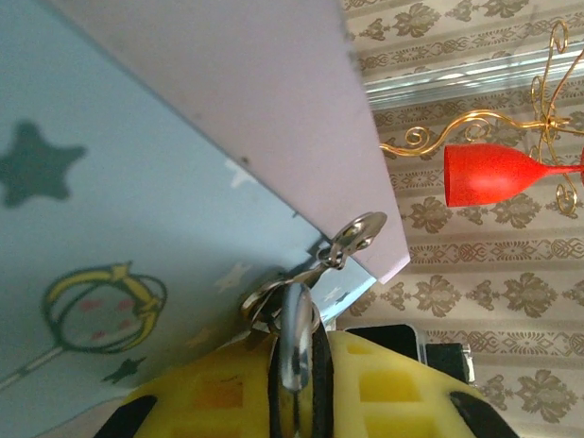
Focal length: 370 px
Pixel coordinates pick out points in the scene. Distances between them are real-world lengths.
The straight-line distance between the spot at pixel 438,75 and the spot at pixel 228,416 is 0.755 m.
The estimated depth of the spot at pixel 338,326 from the camera is 0.639 m.
From where the picture was taken, the spot at pixel 228,416 is about 0.059 m away.
Seen from the camera, the spot at pixel 543,333 lies at a depth of 0.532 m.
The distance of the spot at pixel 338,326 from the spot at pixel 575,330 is about 0.349 m.
The camera sees the spot at pixel 575,330 at a depth of 0.521 m.
The spot at pixel 409,314 lies at a distance from the spot at pixel 184,380 of about 0.590 m.
